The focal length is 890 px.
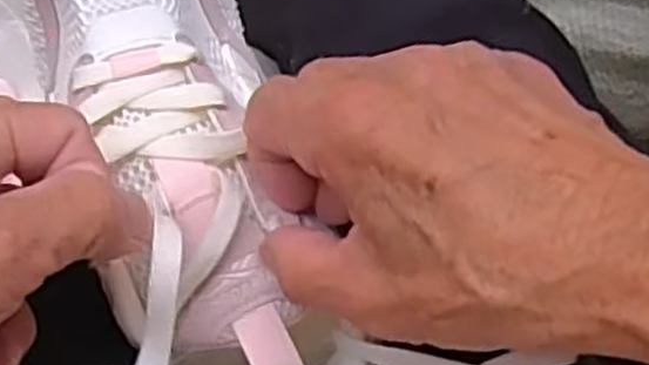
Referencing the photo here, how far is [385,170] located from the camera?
22.4 cm

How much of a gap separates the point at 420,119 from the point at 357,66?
0.023 m

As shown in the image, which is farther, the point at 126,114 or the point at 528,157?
the point at 126,114

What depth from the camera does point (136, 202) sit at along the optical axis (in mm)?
238

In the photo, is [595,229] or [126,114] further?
[126,114]

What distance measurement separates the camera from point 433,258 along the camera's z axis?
8.66 inches

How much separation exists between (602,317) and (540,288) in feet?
0.046

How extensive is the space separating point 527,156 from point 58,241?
11.3 centimetres

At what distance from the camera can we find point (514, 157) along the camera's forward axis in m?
0.219

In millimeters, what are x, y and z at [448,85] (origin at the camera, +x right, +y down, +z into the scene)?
(31, -25, 232)

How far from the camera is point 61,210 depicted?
0.674ft

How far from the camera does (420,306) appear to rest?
225mm

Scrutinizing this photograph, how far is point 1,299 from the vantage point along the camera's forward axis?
0.197m

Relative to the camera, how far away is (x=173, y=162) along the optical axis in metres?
0.280

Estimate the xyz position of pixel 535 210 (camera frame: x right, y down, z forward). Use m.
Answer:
(0.047, 0.006, 0.212)

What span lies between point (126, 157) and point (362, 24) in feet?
0.306

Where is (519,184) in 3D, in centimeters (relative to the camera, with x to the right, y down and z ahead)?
(4.4, 0.1, 21.5)

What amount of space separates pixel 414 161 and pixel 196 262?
0.081 metres

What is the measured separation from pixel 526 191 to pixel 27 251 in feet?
0.381

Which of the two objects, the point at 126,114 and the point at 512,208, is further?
the point at 126,114

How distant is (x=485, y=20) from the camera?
0.314 m
